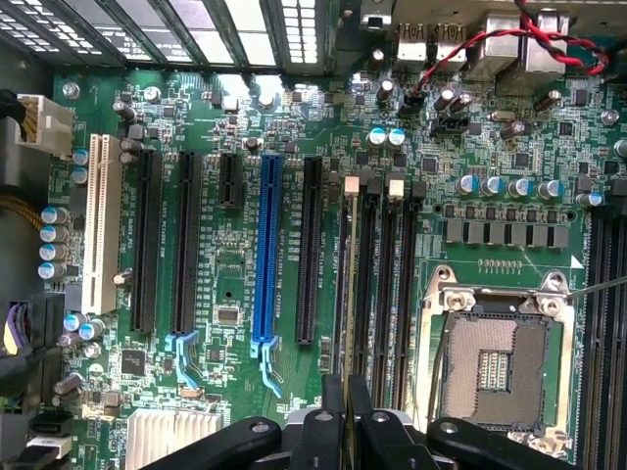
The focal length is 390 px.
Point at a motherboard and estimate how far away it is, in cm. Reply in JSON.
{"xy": [295, 117], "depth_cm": 19.5}
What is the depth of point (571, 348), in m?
0.192
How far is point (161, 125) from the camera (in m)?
0.196
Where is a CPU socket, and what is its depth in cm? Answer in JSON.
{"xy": [495, 367], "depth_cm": 19.2}
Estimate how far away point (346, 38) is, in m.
0.183
